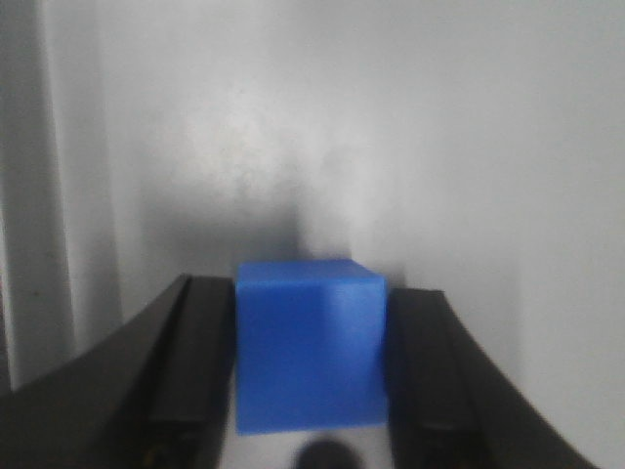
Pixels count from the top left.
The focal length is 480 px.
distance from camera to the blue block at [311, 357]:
10.6 centimeters
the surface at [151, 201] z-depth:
14.1 centimeters
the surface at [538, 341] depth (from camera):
15.8 centimeters
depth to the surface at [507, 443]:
6.6 centimeters
